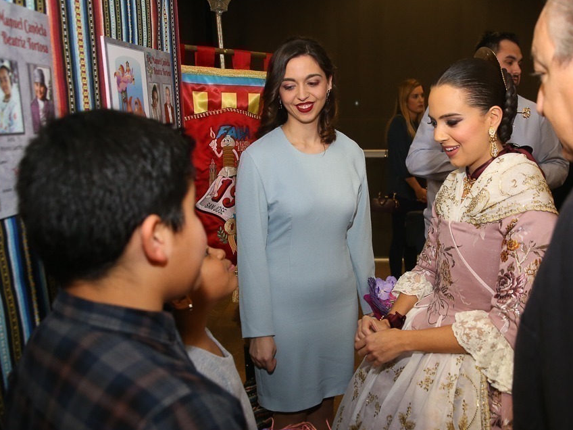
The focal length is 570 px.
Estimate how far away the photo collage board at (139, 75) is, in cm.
158.6
